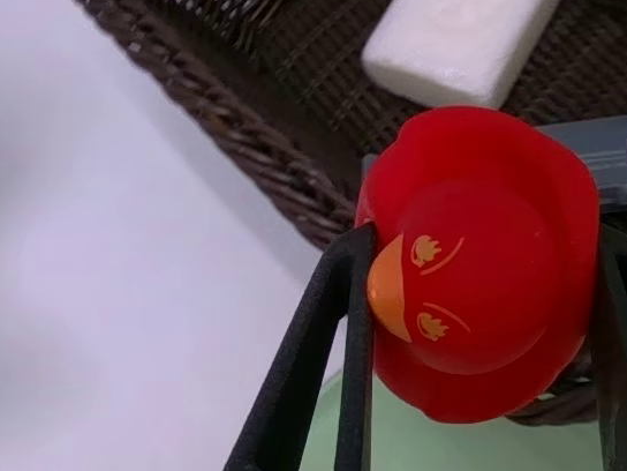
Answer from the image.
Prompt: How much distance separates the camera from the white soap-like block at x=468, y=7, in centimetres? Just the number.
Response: 30.3

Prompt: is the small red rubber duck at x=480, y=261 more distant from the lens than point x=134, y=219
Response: No

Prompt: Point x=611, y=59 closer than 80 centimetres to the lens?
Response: Yes

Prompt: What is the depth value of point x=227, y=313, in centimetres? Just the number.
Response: 32.9

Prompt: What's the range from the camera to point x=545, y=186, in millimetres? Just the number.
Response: 107

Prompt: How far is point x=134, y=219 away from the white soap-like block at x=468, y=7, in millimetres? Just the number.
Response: 181

